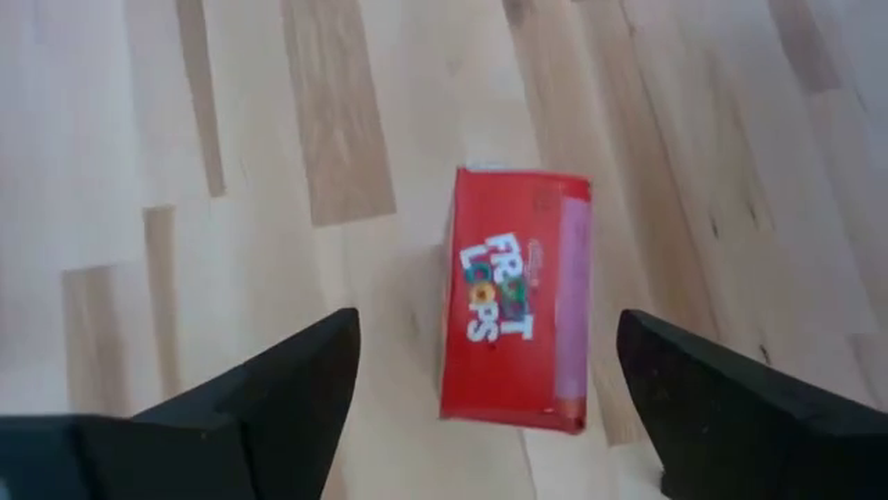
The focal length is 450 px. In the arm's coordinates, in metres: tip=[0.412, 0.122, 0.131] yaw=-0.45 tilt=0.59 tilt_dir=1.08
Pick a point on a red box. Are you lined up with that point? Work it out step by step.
Red box: at (516, 307)
Spot straight below the gripper: (489, 330)
Offset right in the image ≈ 0.007 m
Offset up in the image ≈ 0.006 m
Image right, in the arm's axes = (cos(yaw), sin(yaw)) = (cos(-0.45), sin(-0.45)) = (0.900, -0.435)
Image up, in the arm's axes = (-sin(yaw), cos(yaw)) = (0.435, 0.900)
Move = offset right × image right + offset up × image up = 0.007 × (0.900, -0.435) + 0.006 × (0.435, 0.900) = (0.009, 0.002) m
Target = tip + move = (0.412, 0.122) + (0.009, 0.002) = (0.421, 0.124) m
Length of the move = √(0.009² + 0.002²) = 0.009 m
Lined up (within 0.02 m)? 0.009 < 0.02, so yes
